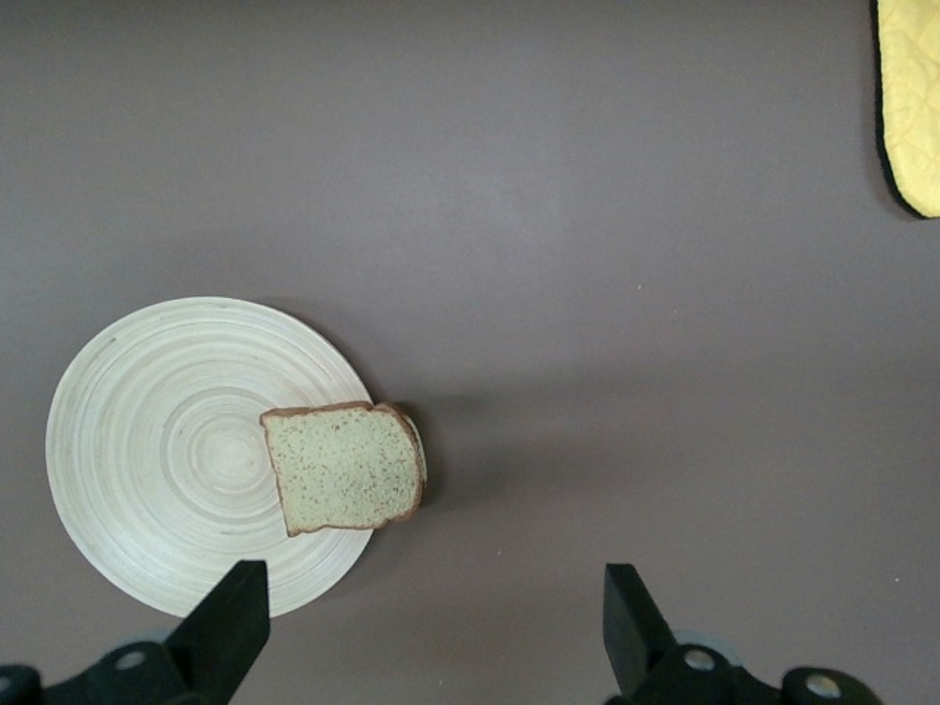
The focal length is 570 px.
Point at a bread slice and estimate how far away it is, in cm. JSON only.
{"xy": [347, 461], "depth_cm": 48.5}
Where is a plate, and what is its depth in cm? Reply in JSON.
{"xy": [162, 476], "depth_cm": 52.8}
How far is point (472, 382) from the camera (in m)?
0.52
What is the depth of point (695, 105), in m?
0.49
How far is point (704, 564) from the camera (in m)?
0.55
